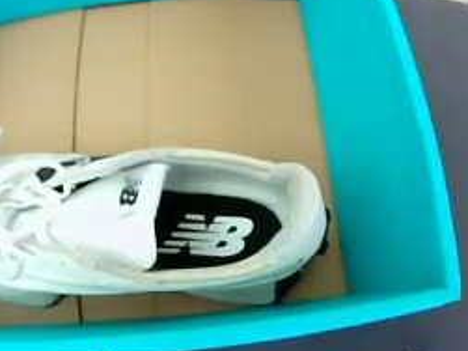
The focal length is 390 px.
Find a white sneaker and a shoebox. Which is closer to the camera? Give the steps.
White sneaker: pixel (36, 230), depth ≈ 18.9 cm
Shoebox: pixel (202, 15), depth ≈ 32.5 cm
Comparison: 18.9 < 32.5
Closer to the camera: white sneaker
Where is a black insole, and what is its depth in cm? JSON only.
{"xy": [206, 230], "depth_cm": 25.3}
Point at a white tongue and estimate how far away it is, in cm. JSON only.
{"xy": [107, 221], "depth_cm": 18.6}
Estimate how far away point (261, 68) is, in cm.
32.6
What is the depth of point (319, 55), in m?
0.314
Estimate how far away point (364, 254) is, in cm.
27.4
